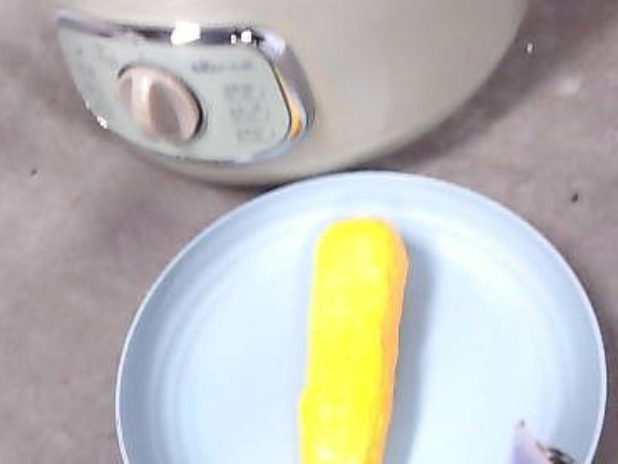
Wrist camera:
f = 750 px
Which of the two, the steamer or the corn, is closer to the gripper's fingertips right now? corn
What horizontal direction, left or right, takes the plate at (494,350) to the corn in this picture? left
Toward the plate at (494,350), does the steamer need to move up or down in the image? down
